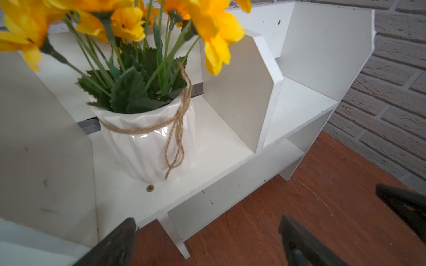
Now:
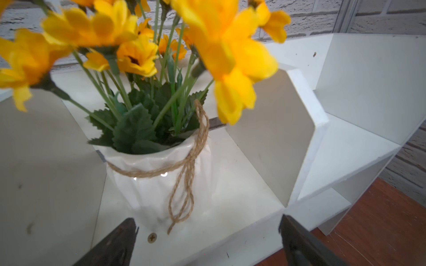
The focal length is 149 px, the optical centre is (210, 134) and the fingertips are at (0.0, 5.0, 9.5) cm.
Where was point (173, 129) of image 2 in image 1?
[160, 92]
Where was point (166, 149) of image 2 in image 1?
[159, 108]
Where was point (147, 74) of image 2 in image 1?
[137, 39]
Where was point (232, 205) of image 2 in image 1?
[214, 156]
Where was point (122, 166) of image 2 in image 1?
[121, 125]
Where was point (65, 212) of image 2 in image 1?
[67, 172]
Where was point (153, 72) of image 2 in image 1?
[142, 37]
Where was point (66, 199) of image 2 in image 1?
[65, 163]
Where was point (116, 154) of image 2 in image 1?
[114, 115]
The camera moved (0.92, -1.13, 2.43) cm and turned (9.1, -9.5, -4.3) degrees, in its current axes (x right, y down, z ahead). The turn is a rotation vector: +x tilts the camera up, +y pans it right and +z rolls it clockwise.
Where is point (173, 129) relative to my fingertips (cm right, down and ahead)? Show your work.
Same point in image 1: (160, 92)
Lens distortion: small
Corrected for the turn = (160, 92) rotated by (-9.1, 9.5, 4.3) degrees = (190, 115)
Shift in x = 190 − 173 = 17 px
Pixels from centre = 190 − 210 = -20 px
Depth = (focal length × move right − pixels from centre × move ahead) / shift = (149 × 0.92 − (-20) × 2.43) / 17 = (137.08 − (-48.6)) / 17 = 185.68 / 17 = 10.9 cm
Right of the camera = (x − centre x) × depth / focal length = (173 − 210) × 10.9 / 149 = -2.7 cm
Down from the camera = (y − centre y) × depth / focal length = (129 − 134) × 10.9 / 149 = -0.4 cm
Offset = (right, down, depth) − fingertips = (-2.7, -0.4, 10.9) − (0.0, 5.0, 9.5) = (-2.7, -5.4, 1.4) cm
Between the fingers? no
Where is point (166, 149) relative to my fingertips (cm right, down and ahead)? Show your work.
Same point in image 1: (159, 108)
Lens distortion: small
Corrected for the turn = (159, 108) rotated by (-9.1, 9.5, 4.3) degrees = (187, 130)
Shift in x = 187 − 166 = 21 px
Pixels from centre = 187 − 210 = -23 px
Depth = (focal length × move right − pixels from centre × move ahead) / shift = (149 × 0.92 − (-23) × 2.43) / 21 = (137.08 − (-55.89)) / 21 = 192.97 / 21 = 9.2 cm
Right of the camera = (x − centre x) × depth / focal length = (166 − 210) × 9.2 / 149 = -2.7 cm
Down from the camera = (y − centre y) × depth / focal length = (149 − 134) × 9.2 / 149 = 0.9 cm
Offset = (right, down, depth) − fingertips = (-2.7, 0.9, 9.2) − (0.0, 5.0, 9.5) = (-2.7, -4.1, -0.3) cm
Between the fingers? no
